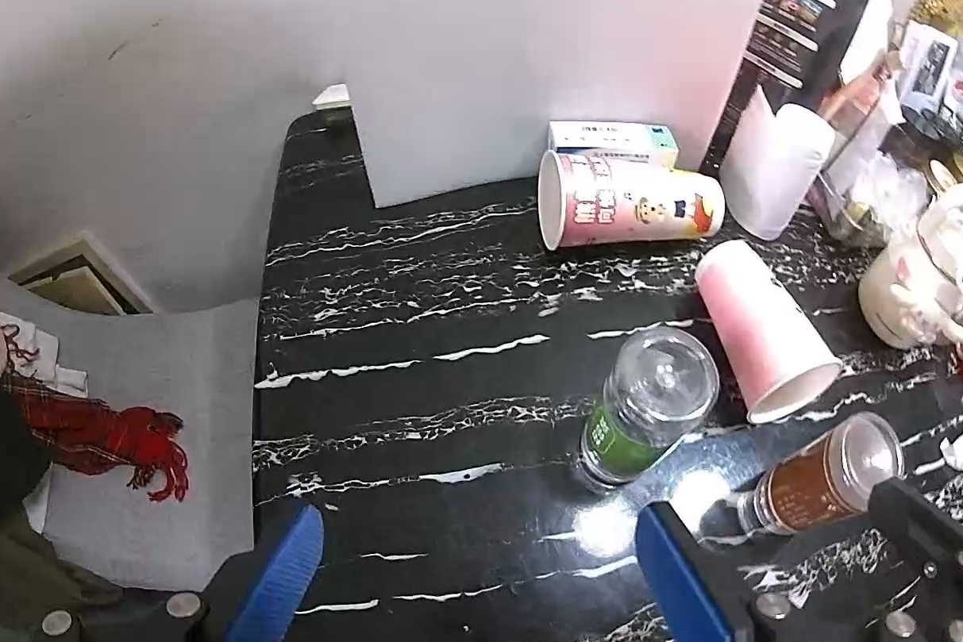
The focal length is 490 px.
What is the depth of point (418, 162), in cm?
43.5
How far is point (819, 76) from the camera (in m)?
0.341
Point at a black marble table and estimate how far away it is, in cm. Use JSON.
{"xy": [410, 417], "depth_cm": 37.2}
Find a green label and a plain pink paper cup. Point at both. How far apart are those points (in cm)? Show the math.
Green label: pixel (620, 443), depth: about 26.9 cm
Plain pink paper cup: pixel (760, 326), depth: about 31.9 cm
Difference in the image plane: about 14.7 cm
Depth difference = 31.9 - 26.9 = 5.0 cm
Total distance = sqrt(difference in the image plane^2 + depth difference^2) = sqrt(14.7^2 + 5.0^2) = 15.5 cm
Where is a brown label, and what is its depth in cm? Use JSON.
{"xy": [822, 482], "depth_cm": 23.7}
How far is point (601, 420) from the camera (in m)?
0.279
